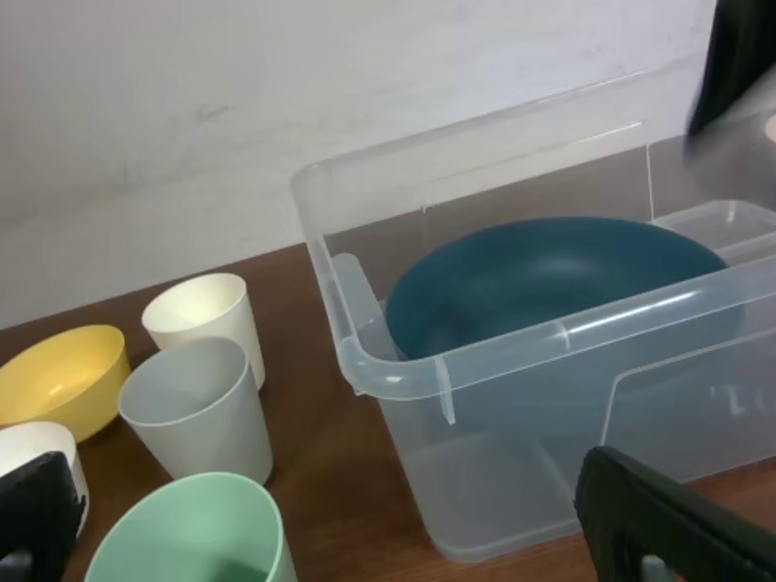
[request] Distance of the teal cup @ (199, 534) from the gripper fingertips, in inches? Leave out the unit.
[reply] 6.6
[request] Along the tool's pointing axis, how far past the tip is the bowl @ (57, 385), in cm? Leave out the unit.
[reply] 30.7
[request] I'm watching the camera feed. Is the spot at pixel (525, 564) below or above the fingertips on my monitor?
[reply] below
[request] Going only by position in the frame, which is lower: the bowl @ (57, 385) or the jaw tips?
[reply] the jaw tips
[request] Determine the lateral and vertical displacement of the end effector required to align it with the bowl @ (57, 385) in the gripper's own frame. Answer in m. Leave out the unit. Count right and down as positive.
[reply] (-0.245, 0.205)
